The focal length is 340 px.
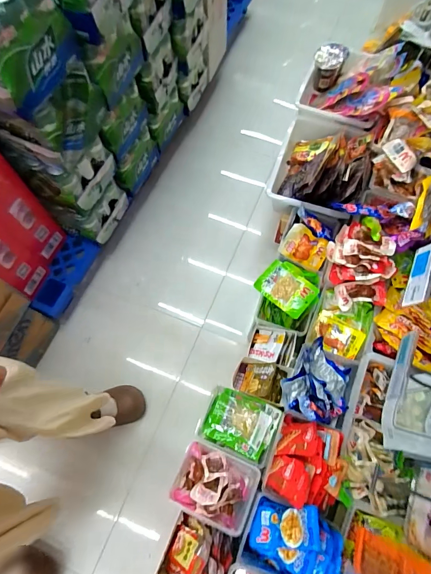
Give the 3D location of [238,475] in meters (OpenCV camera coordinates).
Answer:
(0.060, 0.499, 0.858)

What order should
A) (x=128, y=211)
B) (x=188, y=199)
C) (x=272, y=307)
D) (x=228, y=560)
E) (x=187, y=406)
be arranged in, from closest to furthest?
(x=228, y=560) → (x=272, y=307) → (x=187, y=406) → (x=128, y=211) → (x=188, y=199)

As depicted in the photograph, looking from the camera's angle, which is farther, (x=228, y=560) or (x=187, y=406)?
(x=187, y=406)

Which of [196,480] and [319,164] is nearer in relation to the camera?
[196,480]

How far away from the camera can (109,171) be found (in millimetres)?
1069

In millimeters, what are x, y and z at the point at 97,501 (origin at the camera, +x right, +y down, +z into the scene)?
(-364, 662, 1007)

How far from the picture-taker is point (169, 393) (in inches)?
43.36

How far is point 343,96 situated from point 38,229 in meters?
1.08

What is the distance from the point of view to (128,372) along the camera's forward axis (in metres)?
1.13

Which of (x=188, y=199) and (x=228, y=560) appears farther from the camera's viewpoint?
(x=188, y=199)

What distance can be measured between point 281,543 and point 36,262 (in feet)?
3.31

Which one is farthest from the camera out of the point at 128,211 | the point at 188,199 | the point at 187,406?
the point at 188,199

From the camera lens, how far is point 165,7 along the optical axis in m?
1.02

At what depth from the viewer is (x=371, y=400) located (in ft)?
2.79

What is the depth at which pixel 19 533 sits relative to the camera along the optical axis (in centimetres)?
64.6

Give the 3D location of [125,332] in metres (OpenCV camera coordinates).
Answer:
(-0.316, 0.165, 1.199)

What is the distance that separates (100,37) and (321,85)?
2.696 ft

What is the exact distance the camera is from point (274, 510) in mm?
713

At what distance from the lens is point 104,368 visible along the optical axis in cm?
112.3

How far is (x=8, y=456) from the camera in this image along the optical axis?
989 millimetres

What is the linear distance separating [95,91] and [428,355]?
104.8cm

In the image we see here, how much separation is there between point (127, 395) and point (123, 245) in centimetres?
55.6

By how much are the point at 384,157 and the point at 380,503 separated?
972 millimetres
